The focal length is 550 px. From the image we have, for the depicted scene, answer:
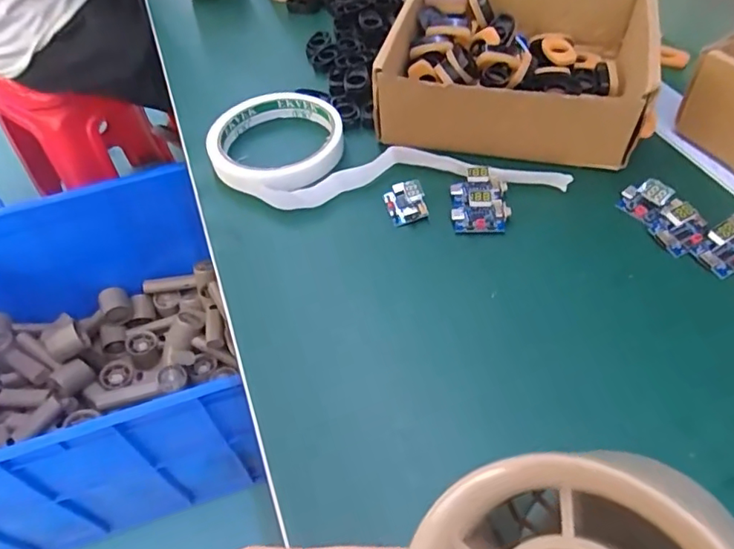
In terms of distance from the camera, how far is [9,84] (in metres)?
0.928

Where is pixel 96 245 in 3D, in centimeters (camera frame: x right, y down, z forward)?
(-48.5, -5.1, 97.8)

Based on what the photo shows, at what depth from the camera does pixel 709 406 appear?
244mm

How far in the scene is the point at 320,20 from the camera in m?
0.495

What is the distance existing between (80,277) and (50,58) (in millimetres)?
379

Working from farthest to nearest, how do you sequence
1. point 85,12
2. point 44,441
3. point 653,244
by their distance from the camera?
point 85,12 > point 44,441 > point 653,244

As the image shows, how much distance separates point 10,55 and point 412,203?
2.792ft

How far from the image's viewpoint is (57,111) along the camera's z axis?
0.966m

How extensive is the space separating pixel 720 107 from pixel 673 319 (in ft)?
0.462

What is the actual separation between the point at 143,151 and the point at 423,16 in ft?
3.700

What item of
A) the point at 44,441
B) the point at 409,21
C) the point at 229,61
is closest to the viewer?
the point at 409,21

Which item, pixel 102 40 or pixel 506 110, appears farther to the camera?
pixel 102 40

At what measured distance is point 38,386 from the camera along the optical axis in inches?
37.70

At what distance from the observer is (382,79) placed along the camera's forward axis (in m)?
0.340

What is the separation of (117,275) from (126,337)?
123 mm

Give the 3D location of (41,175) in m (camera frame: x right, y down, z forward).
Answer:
(-0.718, -0.219, 1.205)

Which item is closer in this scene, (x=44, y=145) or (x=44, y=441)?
(x=44, y=441)

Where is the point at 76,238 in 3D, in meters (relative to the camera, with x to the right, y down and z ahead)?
(-0.508, -0.063, 0.955)

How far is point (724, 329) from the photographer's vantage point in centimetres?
26.7

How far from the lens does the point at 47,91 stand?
0.927 m

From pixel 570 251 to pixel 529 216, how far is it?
3.3cm

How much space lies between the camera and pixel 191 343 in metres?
1.001

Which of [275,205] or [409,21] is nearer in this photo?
[275,205]
